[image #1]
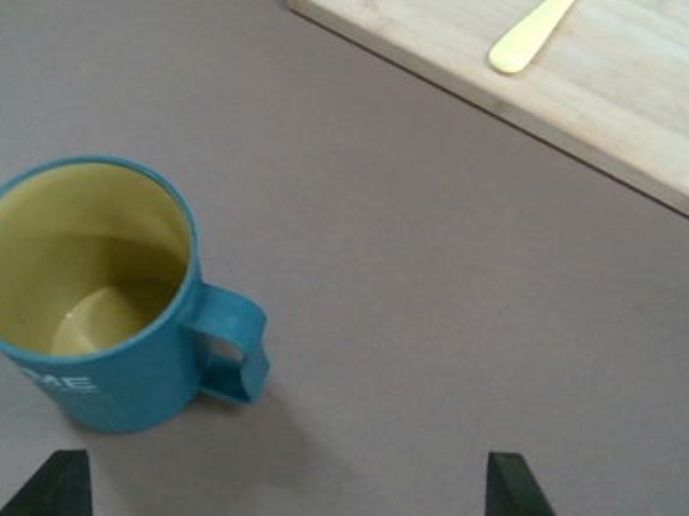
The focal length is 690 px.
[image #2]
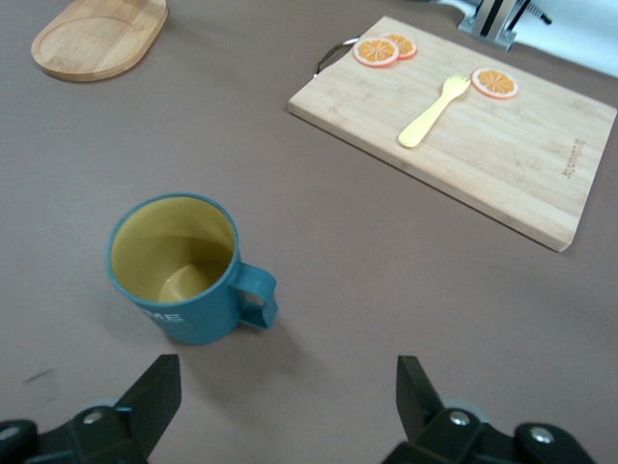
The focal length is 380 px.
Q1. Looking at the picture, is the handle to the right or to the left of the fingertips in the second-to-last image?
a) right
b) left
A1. a)

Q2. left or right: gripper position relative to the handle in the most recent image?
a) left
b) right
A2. a)

